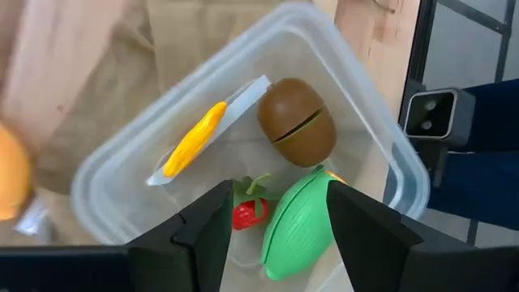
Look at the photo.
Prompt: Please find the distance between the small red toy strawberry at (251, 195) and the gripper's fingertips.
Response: Approx. 0.090 meters.

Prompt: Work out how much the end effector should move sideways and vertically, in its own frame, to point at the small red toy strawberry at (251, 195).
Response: 0.017 meters left, 0.045 meters down.

